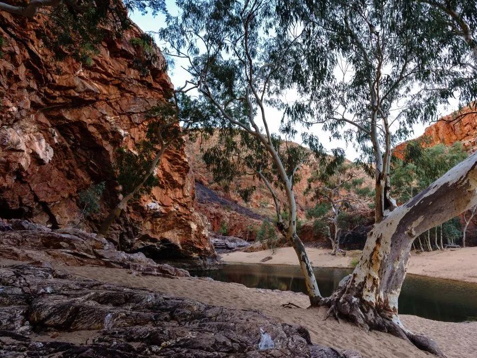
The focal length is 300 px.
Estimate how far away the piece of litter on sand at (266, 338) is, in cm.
314.1
